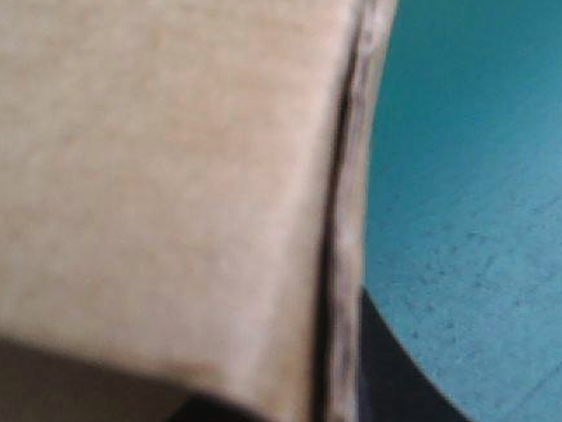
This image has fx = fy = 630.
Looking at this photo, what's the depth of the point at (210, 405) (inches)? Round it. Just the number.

3

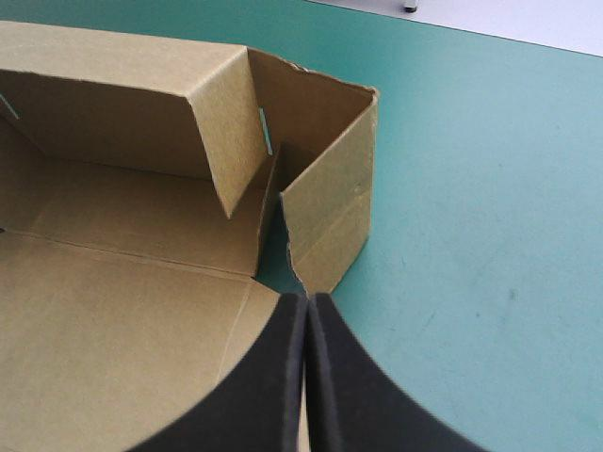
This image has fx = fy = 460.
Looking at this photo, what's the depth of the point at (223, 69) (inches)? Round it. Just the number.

13

